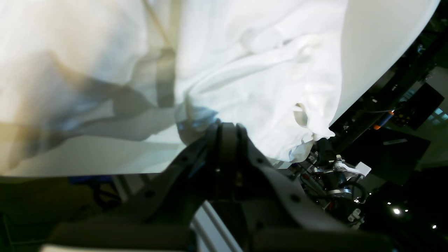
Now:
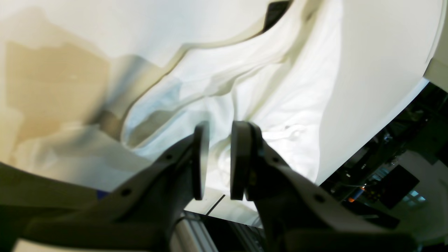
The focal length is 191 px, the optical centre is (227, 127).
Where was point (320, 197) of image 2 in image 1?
on the gripper
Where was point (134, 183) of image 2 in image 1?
on the gripper
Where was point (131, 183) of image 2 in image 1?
on the gripper
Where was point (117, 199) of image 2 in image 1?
on the gripper
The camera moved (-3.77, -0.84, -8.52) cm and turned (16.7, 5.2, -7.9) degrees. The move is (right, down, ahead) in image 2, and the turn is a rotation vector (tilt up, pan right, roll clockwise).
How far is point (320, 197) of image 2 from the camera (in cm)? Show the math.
Match in image 1: it moves with the camera, so can't triangulate
Depth ≈ 6.5 cm
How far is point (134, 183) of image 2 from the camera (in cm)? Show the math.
Match in image 1: it moves with the camera, so can't triangulate
Depth ≈ 6.6 cm
